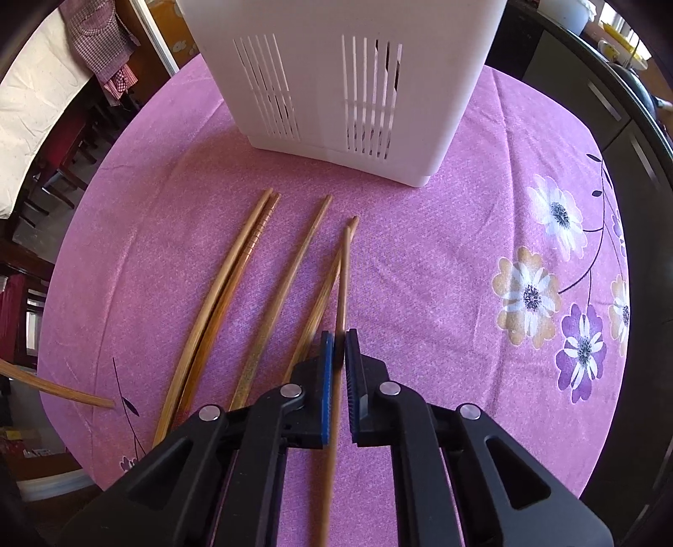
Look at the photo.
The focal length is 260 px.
**closer to camera: the point at (311,390) or the point at (279,246)?**
the point at (311,390)

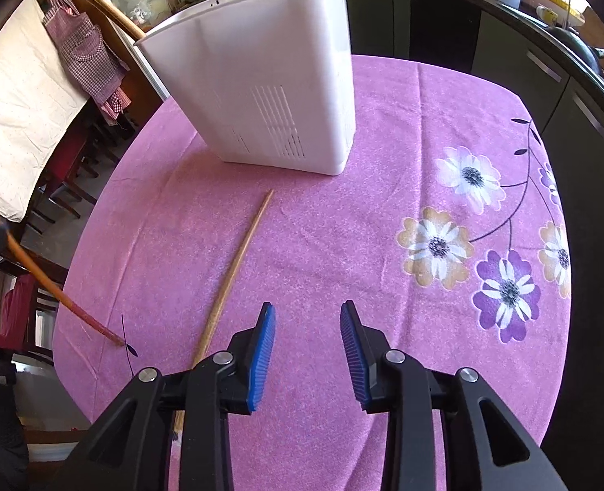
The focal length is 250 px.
**closer to camera: the point at (369,375) or the point at (270,280)?**
the point at (369,375)

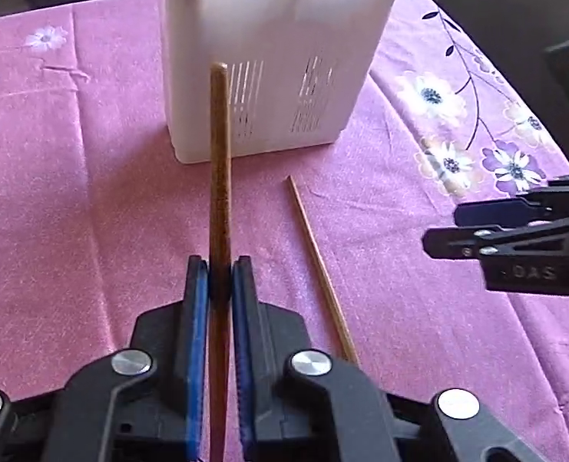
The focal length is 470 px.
**closer to camera: the point at (332,255) or the point at (51,450)?**
the point at (51,450)

